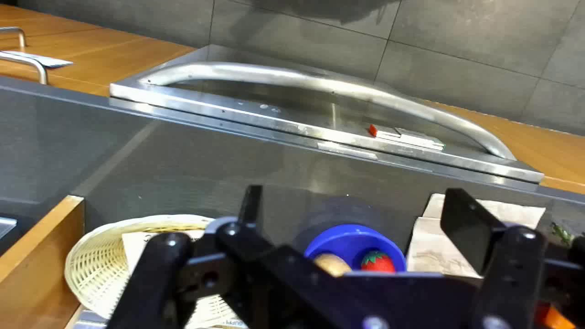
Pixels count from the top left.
Q: What depth does the camera see the napkin @ <429, 255> at?
A: Roughly 46.7 centimeters.
Q: How do the blue bowl @ <334, 239> and the spot at <50, 29> compare, which is closer to the camera?
A: The blue bowl @ <334, 239>.
Q: How far off is the wicker basket @ <96, 267> from whoever took this picture?
A: Roughly 41.9 centimeters.
